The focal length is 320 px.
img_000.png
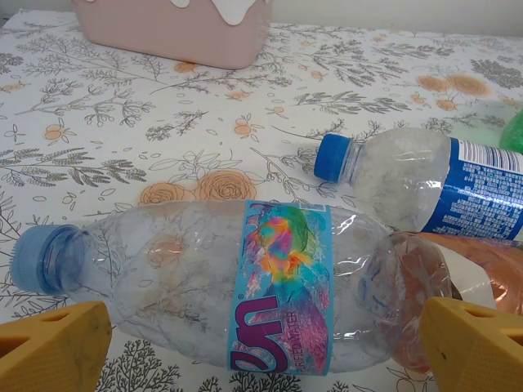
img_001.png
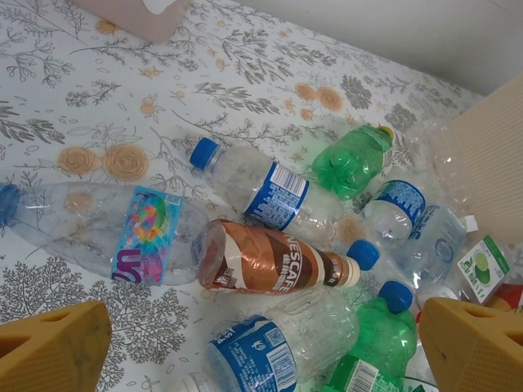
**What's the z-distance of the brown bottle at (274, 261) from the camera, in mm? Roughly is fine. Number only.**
259

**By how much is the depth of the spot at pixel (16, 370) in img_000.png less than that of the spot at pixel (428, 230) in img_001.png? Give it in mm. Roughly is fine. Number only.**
305

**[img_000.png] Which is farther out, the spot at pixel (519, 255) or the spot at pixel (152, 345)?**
spot at pixel (152, 345)

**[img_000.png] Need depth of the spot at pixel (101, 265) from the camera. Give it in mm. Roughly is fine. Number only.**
170

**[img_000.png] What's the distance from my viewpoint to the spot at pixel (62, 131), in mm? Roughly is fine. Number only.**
238

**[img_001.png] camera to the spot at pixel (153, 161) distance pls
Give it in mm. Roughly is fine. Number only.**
314

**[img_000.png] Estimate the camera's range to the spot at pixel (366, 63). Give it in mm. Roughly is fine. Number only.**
347

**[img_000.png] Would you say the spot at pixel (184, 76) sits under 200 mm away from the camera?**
No.

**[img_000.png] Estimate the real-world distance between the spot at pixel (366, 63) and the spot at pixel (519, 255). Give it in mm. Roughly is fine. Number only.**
278

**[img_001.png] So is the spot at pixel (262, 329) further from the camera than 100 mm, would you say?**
Yes.

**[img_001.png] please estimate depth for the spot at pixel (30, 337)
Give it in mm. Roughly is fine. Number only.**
71

